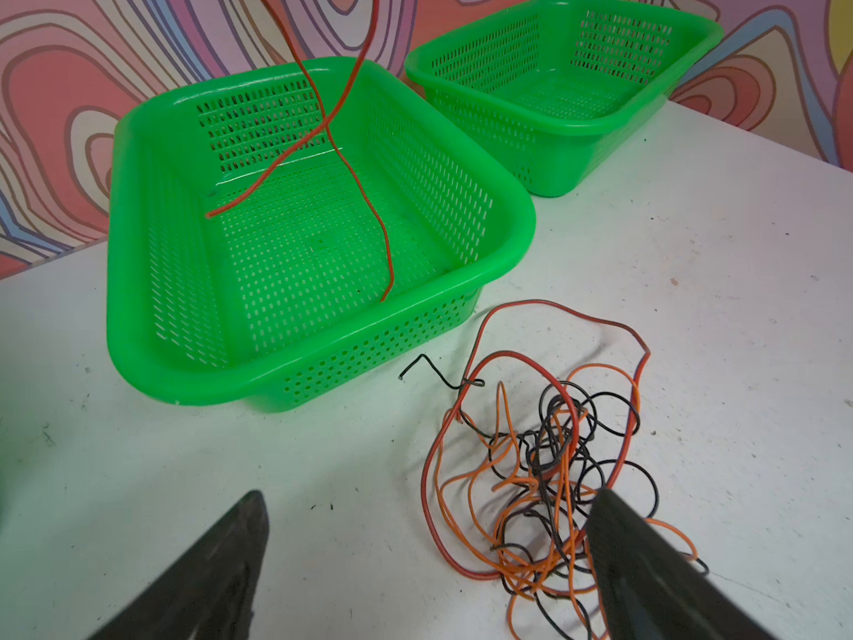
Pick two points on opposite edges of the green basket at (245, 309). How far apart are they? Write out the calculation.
Actual span ~ 27.5 cm
Edge pixels: (109, 236), (532, 236)
Span in the image = 532 - 109 = 423 px
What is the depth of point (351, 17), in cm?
45.2
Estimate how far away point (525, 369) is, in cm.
28.8
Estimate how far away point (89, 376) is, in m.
0.293
